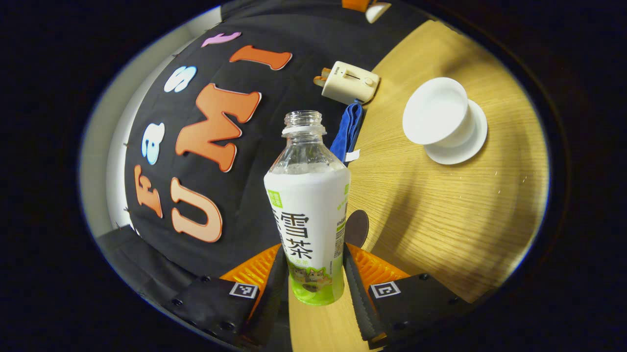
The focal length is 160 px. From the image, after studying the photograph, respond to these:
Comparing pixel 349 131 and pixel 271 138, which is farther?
pixel 271 138

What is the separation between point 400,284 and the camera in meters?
0.059

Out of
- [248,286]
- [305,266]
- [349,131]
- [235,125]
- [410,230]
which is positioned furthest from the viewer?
[235,125]

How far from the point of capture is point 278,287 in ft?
0.263

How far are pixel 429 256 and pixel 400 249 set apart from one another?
0.141 ft

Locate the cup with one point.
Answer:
(444, 117)

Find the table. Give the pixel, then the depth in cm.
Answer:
(441, 215), 10.2 cm

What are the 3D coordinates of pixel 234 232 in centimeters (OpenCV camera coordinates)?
(-31.3, 24.3, 53.8)

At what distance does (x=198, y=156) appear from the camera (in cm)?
48.6

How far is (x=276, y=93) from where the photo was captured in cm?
50.3

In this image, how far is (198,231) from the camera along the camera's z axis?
0.523 m

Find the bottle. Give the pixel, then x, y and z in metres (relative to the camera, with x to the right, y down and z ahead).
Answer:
[309, 215], at (-0.002, 0.023, 0.085)

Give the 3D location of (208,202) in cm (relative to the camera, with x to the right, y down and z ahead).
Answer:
(-41.0, 10.5, 51.3)

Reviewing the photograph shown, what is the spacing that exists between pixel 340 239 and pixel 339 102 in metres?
0.606

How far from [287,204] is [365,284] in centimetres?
7.6

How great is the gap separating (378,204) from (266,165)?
41.7 cm

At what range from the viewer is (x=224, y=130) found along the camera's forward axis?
0.481 m

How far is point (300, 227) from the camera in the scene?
3.50 inches

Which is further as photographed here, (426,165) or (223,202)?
(223,202)

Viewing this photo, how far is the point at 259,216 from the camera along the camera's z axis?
0.546 meters
